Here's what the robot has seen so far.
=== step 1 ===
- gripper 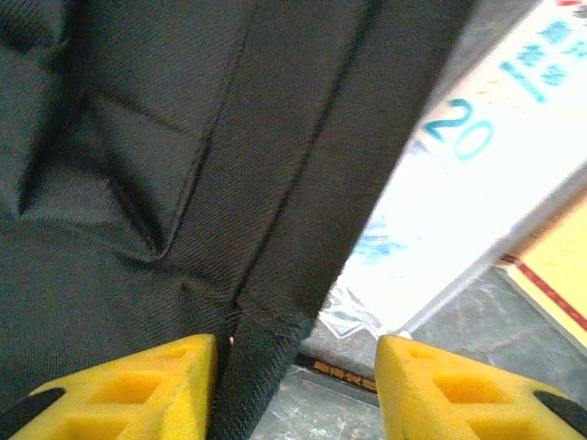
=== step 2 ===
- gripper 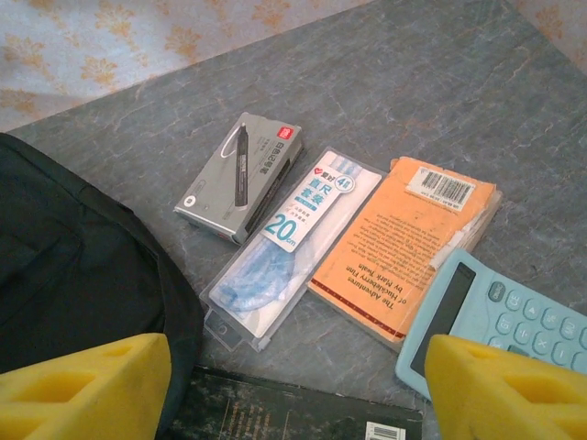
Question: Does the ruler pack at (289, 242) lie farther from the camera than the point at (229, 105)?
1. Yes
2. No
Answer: 2

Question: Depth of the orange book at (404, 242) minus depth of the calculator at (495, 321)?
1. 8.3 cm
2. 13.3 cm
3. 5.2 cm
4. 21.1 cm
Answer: 3

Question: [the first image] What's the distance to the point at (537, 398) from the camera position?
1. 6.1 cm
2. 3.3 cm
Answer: 1

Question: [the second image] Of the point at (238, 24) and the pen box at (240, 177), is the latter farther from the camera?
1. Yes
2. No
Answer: 2

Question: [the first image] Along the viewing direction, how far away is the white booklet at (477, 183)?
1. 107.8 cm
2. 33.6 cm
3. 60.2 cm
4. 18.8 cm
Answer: 4

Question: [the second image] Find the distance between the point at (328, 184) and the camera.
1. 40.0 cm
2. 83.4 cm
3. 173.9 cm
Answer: 1

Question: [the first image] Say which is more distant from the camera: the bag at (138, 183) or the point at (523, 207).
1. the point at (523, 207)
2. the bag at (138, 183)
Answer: 1

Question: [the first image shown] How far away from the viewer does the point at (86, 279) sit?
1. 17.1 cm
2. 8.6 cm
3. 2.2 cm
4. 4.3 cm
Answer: 1

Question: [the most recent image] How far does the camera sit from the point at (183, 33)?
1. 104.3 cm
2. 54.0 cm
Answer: 2

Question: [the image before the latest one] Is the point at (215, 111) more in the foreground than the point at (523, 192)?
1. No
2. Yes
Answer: 2

